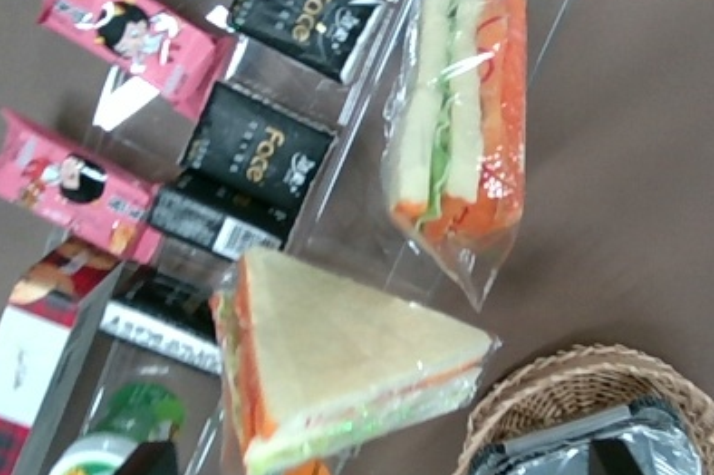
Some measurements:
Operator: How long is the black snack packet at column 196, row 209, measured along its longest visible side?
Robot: around 7.0 cm
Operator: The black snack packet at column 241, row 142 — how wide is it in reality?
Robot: Close to 6.9 cm.
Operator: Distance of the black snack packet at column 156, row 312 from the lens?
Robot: Approximately 38.8 cm.
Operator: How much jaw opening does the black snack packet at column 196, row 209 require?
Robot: Just about 3.6 cm.
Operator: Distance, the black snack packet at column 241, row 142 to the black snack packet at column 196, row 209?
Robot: They're about 4.4 cm apart.
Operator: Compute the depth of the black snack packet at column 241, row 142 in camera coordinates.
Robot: Approximately 38.5 cm.
